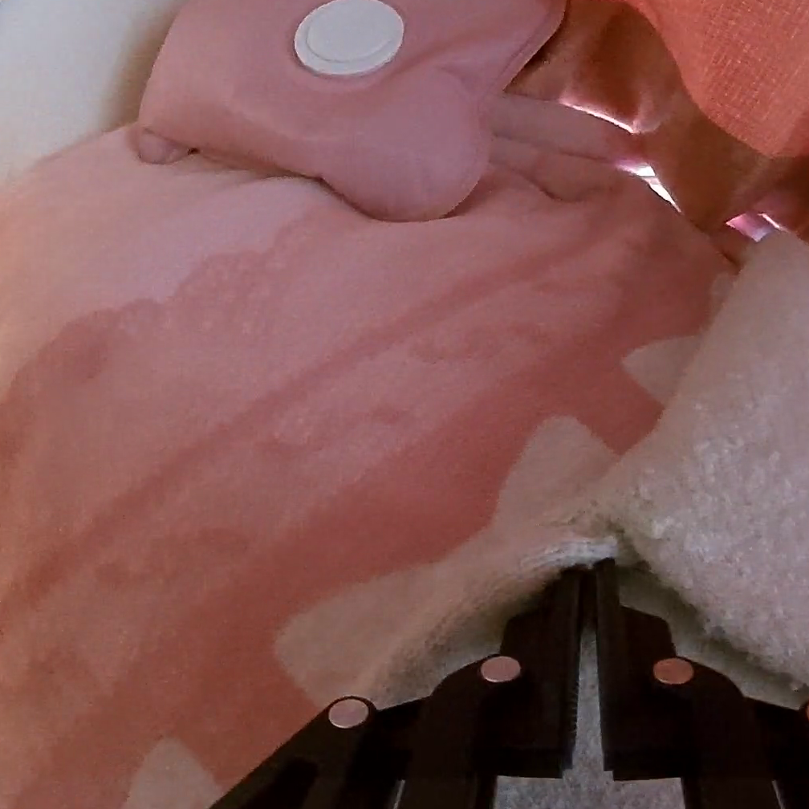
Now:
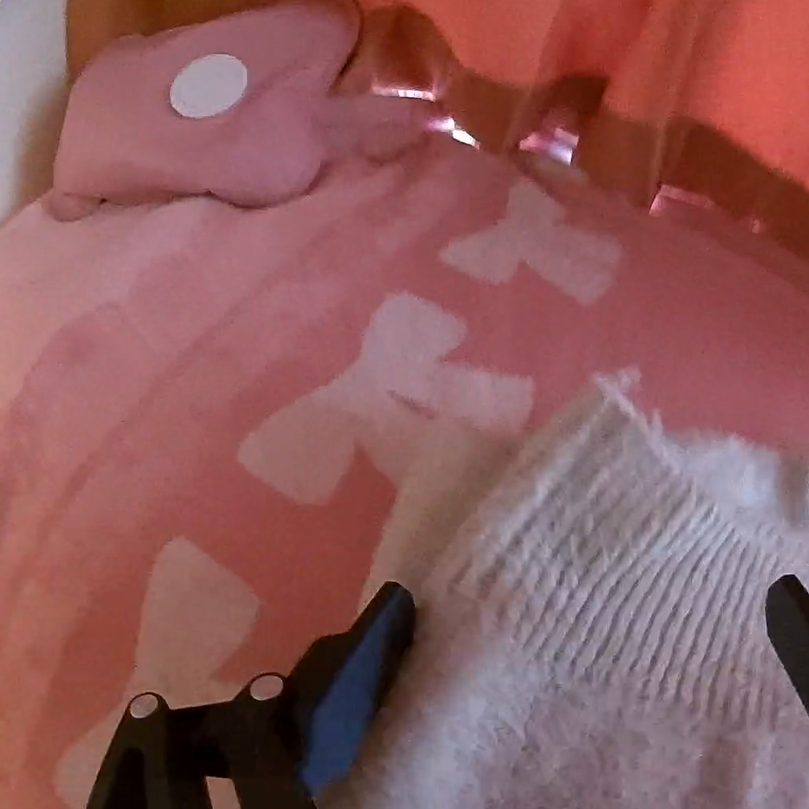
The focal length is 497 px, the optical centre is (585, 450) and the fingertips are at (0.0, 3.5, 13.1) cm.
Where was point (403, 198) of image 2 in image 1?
[581, 260]
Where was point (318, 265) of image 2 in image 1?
[451, 335]
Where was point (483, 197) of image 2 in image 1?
[689, 290]
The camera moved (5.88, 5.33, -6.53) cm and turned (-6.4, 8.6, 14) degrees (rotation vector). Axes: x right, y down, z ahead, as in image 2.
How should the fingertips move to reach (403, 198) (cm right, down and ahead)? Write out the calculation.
Same point in image 1: (581, 260)
Lens distortion: too large to triangulate
Estimated depth ≈ 25.7 cm
Right of the camera ≈ -11.0 cm
Down from the camera ≈ -15.2 cm
Offset = (right, down, depth) - fingertips = (-11.0, -15.2, 25.7) - (0.0, 3.5, 13.1) = (-11.0, -18.7, 12.6) cm
Between the fingers? no
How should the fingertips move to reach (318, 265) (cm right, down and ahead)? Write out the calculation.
Same point in image 1: (451, 335)
Lens distortion: too large to triangulate
Estimated depth ≈ 21.0 cm
Right of the camera ≈ -13.4 cm
Down from the camera ≈ -9.3 cm
Offset = (right, down, depth) - fingertips = (-13.4, -9.3, 21.0) - (0.0, 3.5, 13.1) = (-13.4, -12.8, 7.9) cm
Between the fingers? no
